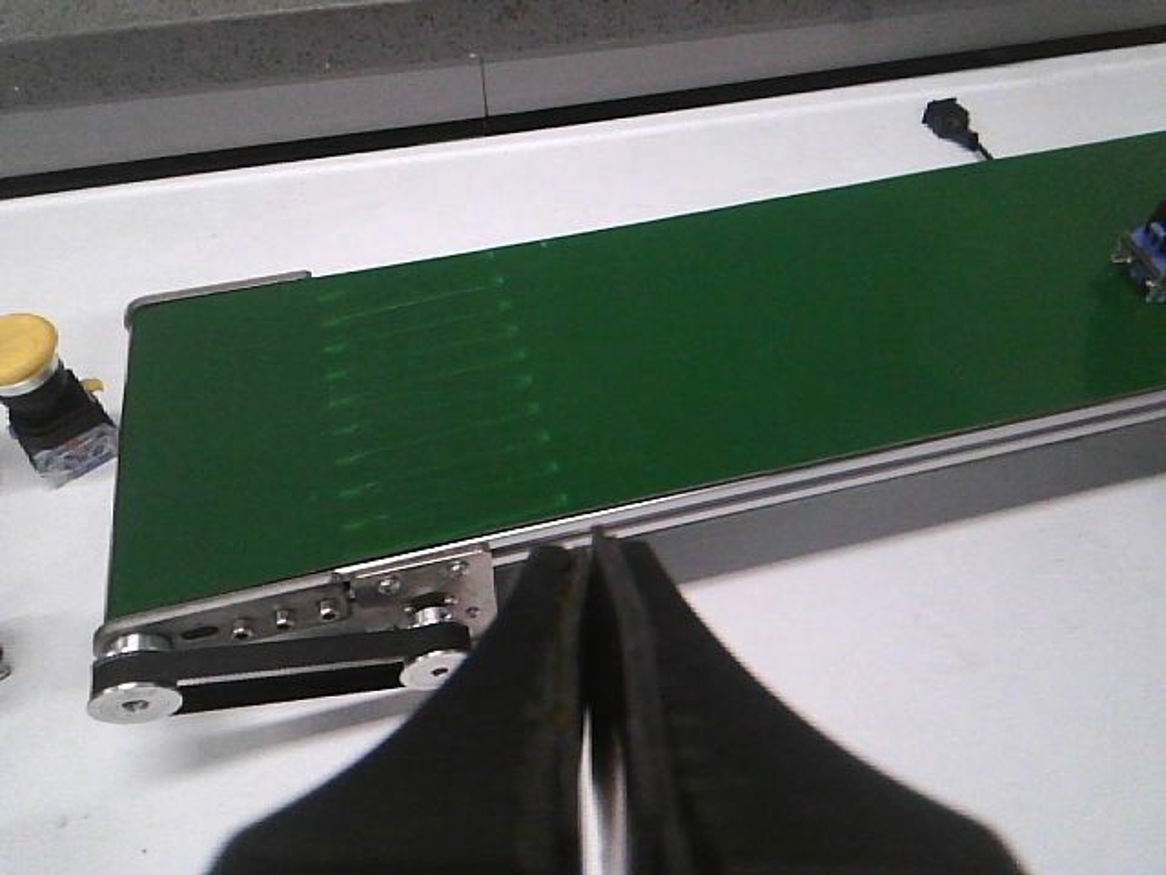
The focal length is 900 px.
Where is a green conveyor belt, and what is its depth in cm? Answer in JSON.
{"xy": [330, 420], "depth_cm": 35.4}
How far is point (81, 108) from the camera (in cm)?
51.2
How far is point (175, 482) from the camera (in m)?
0.34
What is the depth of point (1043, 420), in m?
0.35
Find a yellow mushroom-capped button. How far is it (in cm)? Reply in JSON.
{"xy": [26, 336], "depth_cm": 37.4}
